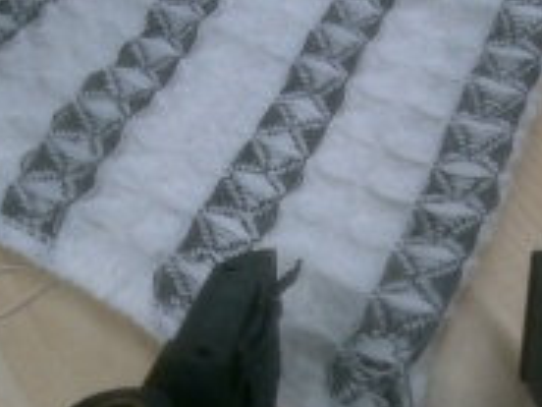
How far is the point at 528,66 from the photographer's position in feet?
0.444

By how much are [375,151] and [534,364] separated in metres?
0.053

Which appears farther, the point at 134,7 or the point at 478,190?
the point at 134,7

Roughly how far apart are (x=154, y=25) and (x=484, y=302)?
9.5 cm

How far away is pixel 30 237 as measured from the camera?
0.421 ft

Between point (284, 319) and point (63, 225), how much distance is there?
0.048m

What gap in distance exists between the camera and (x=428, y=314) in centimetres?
11.1

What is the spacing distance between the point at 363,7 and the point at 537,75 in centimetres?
4.2

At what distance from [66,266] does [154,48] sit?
0.175 feet

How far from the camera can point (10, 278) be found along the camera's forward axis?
12.6cm

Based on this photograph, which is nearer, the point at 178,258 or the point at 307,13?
the point at 178,258

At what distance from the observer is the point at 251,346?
75 mm

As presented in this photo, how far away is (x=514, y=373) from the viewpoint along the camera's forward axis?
104 mm

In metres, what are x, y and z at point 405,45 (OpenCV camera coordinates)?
(0.030, -0.035, 0.142)

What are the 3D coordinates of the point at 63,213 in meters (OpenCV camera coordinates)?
(-0.040, 0.002, 0.130)

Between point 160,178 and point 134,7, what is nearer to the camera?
point 160,178

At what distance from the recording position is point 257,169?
0.427ft

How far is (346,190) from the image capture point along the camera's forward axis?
126 millimetres

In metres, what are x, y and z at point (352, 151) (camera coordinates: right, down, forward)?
(0.017, -0.010, 0.130)

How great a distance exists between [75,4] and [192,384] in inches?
4.61

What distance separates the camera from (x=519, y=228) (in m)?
0.117
